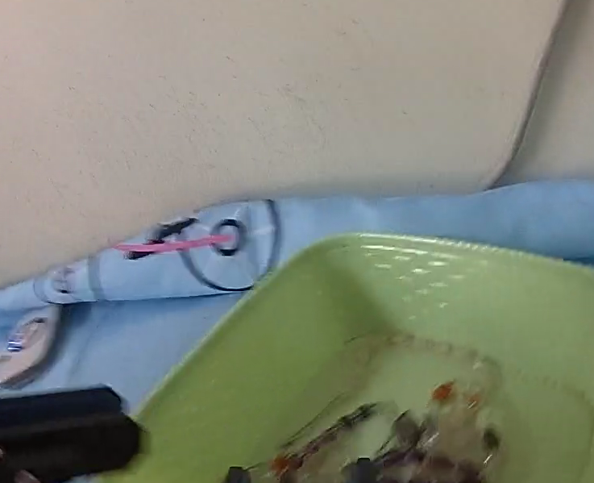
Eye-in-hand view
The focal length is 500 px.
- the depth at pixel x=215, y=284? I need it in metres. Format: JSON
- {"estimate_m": 0.306}
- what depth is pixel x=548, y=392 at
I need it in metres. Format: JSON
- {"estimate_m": 0.159}
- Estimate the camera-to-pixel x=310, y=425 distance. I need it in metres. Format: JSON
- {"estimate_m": 0.194}
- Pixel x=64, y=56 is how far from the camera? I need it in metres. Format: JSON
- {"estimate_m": 0.292}
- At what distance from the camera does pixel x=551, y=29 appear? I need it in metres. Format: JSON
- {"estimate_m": 0.213}
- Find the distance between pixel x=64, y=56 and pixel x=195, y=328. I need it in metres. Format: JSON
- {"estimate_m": 0.204}
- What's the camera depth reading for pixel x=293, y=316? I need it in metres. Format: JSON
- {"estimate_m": 0.215}
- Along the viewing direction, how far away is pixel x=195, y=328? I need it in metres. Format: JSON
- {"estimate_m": 0.282}
